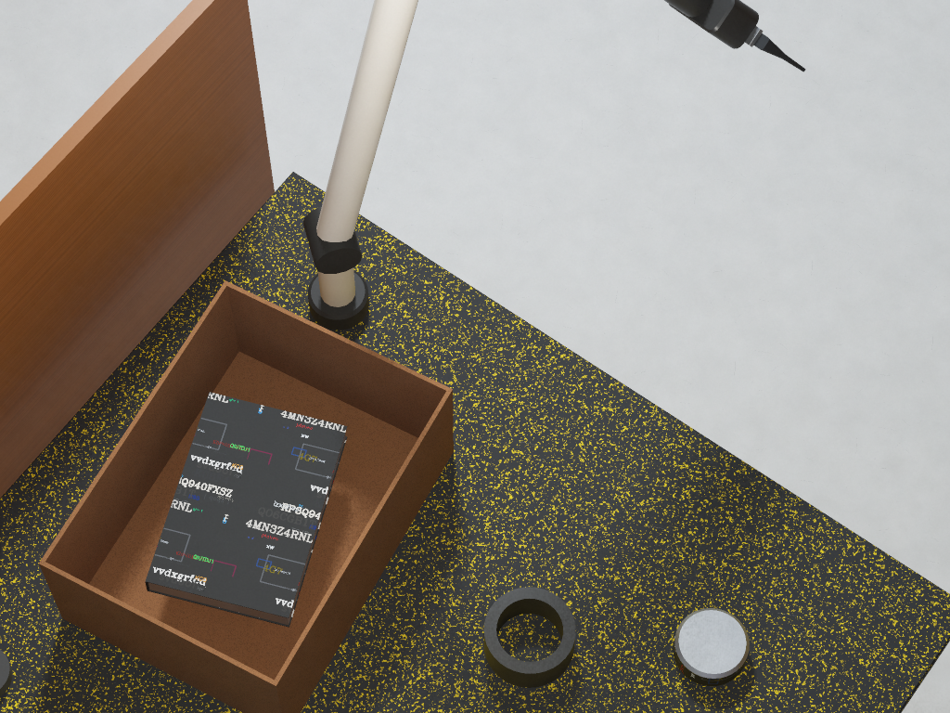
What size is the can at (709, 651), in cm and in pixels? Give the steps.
Real span ≈ 9.0 cm
Opposite edges: (701, 684), (720, 609)
Apparent span = √((720 − 701)² + (684 − 609)²) = 77 px
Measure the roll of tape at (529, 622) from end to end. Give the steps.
Real span ≈ 11.2 cm
Opposite edges: (525, 687), (532, 588)
Apparent span = √((532 − 525)² + (687 − 588)²) = 99 px
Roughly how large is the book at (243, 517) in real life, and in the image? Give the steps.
Real span ≈ 24.7 cm
Opposite edges: (216, 607), (276, 409)
Apparent span = √((276 − 216)² + (607 − 409)²) = 207 px
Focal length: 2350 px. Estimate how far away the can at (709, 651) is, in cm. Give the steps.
Distance from the camera = focal length × real span ÷ apparent span = 2350 × 9.0 ÷ 77 = 274.7 cm
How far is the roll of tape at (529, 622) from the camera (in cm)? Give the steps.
Distance from the camera = focal length × real span ÷ apparent span = 2350 × 11.2 ÷ 99 = 265.9 cm
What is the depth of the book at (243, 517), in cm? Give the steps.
Distance from the camera = focal length × real span ÷ apparent span = 2350 × 24.7 ÷ 207 = 280.4 cm
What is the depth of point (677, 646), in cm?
268.0
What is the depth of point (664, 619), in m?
2.730
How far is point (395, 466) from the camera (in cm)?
281.4
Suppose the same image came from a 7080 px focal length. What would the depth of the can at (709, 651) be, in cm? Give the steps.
Distance from the camera = focal length × real span ÷ apparent span = 7080 × 9.0 ÷ 77 = 827.5 cm
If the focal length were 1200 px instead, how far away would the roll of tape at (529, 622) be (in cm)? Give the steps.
Distance from the camera = focal length × real span ÷ apparent span = 1200 × 11.2 ÷ 99 = 135.8 cm
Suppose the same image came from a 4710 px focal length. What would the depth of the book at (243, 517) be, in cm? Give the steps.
Distance from the camera = focal length × real span ÷ apparent span = 4710 × 24.7 ÷ 207 = 562.0 cm
